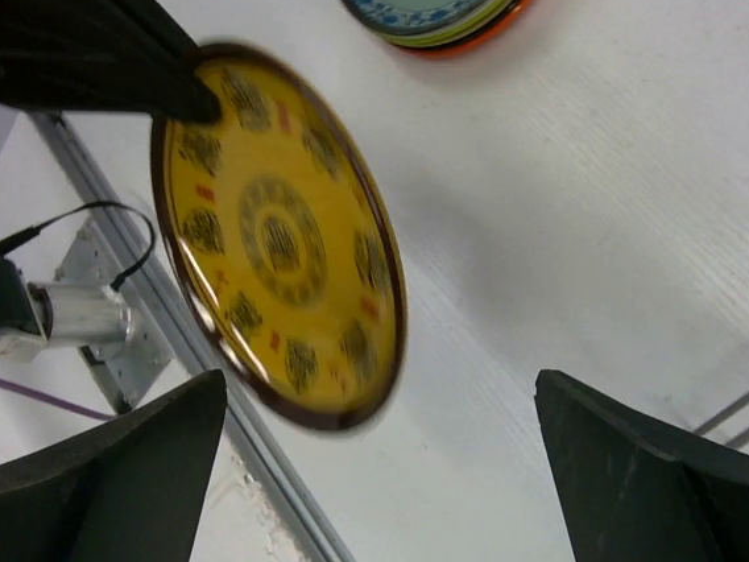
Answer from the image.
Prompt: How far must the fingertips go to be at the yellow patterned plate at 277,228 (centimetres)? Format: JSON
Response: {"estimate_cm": 9.4}

